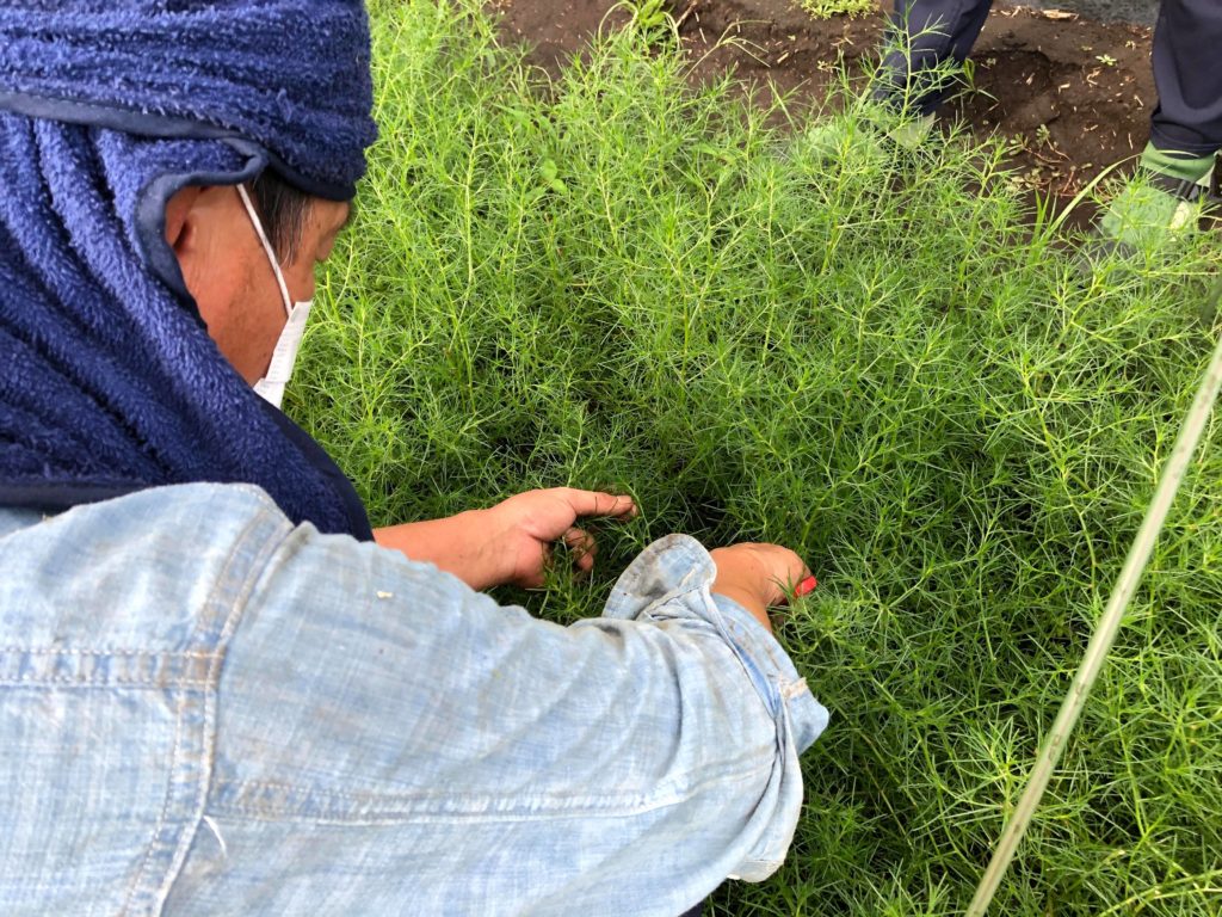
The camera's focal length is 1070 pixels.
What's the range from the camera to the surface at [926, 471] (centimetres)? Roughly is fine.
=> 93
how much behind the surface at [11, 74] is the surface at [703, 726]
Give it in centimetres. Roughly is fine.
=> 9
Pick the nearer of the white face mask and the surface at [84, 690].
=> surface at [84, 690]
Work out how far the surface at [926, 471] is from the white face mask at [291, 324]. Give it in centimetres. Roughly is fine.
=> 54
